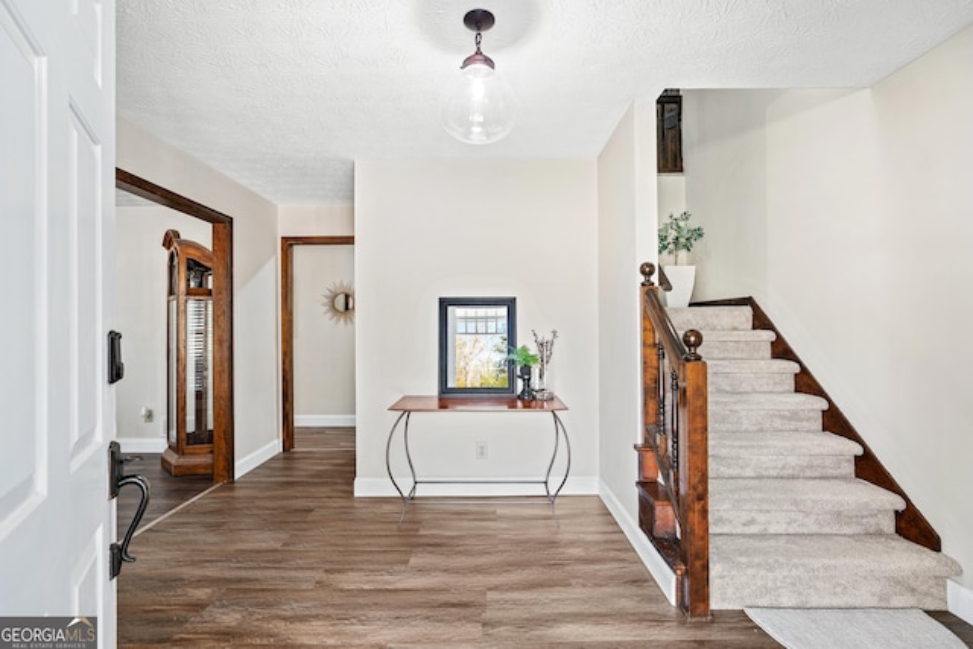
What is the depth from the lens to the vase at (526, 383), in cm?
383.4
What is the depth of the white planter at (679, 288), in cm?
438.3
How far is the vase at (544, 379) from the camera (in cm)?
395.9
